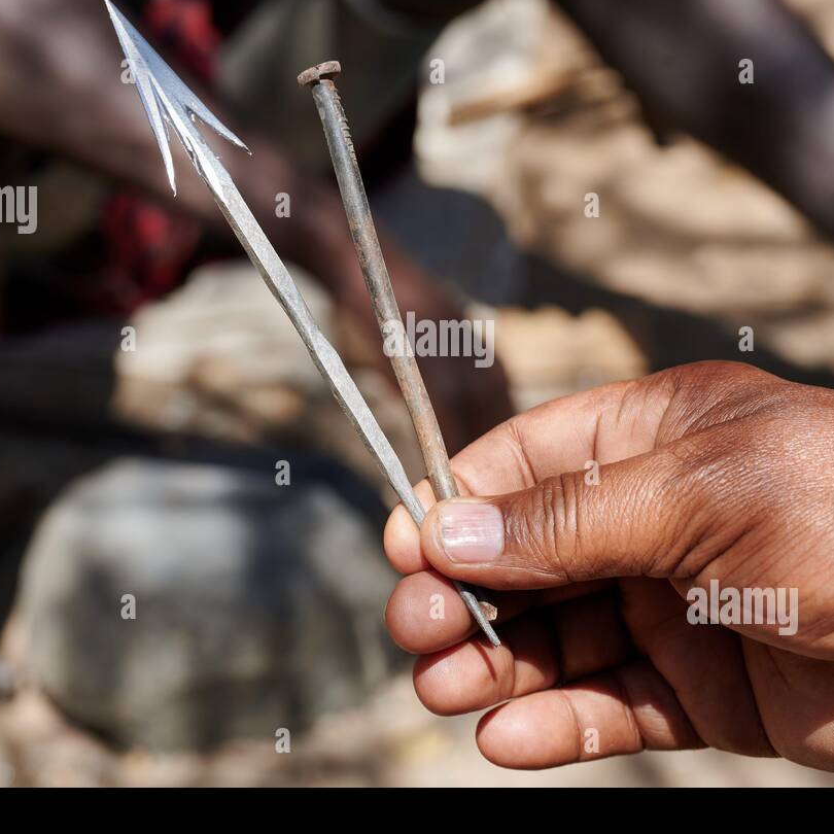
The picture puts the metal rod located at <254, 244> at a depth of 33.5 centimetres.
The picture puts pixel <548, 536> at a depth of 35.6 centimetres.
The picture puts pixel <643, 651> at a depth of 41.3 centimetres.
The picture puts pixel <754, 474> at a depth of 35.8 centimetres.
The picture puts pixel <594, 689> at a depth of 40.5 centimetres.
